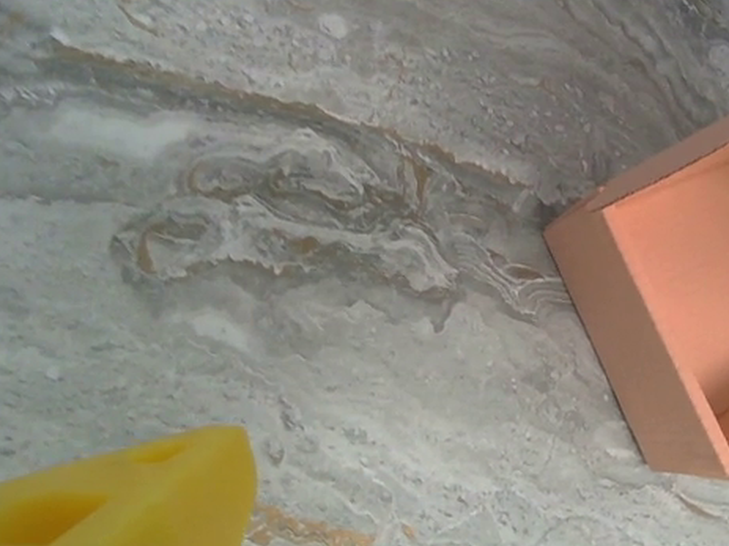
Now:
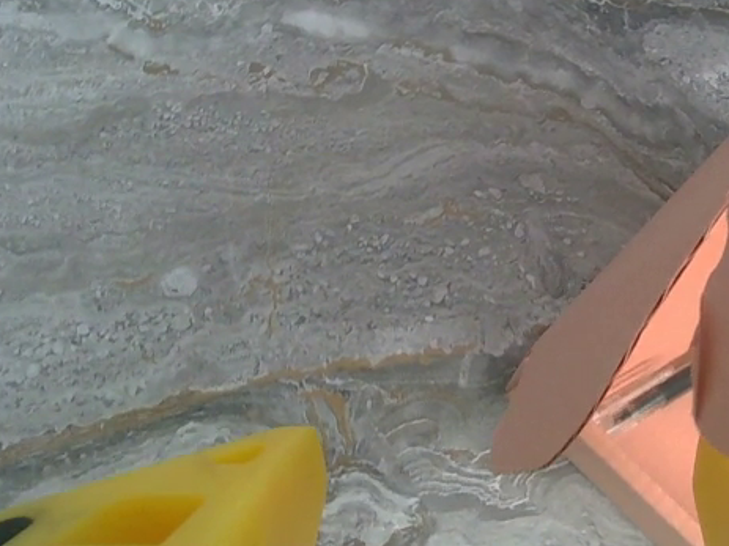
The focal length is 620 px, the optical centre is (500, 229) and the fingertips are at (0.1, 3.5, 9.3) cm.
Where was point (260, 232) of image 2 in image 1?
[405, 24]
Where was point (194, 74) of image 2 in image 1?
out of view
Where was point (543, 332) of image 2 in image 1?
[582, 202]
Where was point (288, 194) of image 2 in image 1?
[433, 9]
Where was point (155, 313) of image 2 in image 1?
[307, 37]
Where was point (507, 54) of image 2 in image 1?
[617, 4]
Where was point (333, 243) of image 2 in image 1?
[454, 61]
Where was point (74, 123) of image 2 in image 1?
out of view
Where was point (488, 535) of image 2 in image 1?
[499, 324]
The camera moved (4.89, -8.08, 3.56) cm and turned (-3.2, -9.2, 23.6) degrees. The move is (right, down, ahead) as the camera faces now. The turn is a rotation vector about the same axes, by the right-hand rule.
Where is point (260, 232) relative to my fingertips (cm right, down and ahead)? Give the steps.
Same point in image 1: (405, 24)
Lens distortion: small
With the camera's turn undone = (405, 24) rotated by (3.2, 9.2, -23.6) degrees = (421, 26)
Disparity in y = 26 − 232 = -206 px
Pixels from centre = 26 − 229 = -203 px
Depth = (focal length × move down − pixels from centre × move ahead) ÷ disparity = (620 × (-8.08) − (-203) × 3.56) ÷ (-206) = (-5009.6 − (-722.68)) ÷ (-206) = -4286.92 ÷ (-206) = 20.8 cm
Right of the camera = (x − centre x) × depth ÷ focal length = (260 − 500) × 20.8 ÷ 620 = -8.1 cm
Down from the camera = (y − centre y) × depth ÷ focal length = (232 − 229) × 20.8 ÷ 620 = 0.1 cm
Offset = (right, down, depth) − fingertips = (-8.1, 0.1, 20.8) − (0.1, 3.5, 9.3) = (-8.2, -3.4, 11.5) cm
Between the fingers? no
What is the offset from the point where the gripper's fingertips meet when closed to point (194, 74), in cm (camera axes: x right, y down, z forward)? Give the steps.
Same point in image 1: out of view, so can't triangulate
Depth by eye ≈ 22.5 cm
Right of the camera = (x − centre x) × depth ÷ focal length = (194 − 500) × 22.5 ÷ 620 = -11.1 cm
Down from the camera = (y − centre y) × depth ÷ focal length = (74 − 229) × 22.5 ÷ 620 = -5.6 cm
Offset = (right, down, depth) − fingertips = (-11.1, -5.6, 22.5) − (0.1, 3.5, 9.3) = (-11.2, -9.1, 13.2) cm
Between the fingers? no
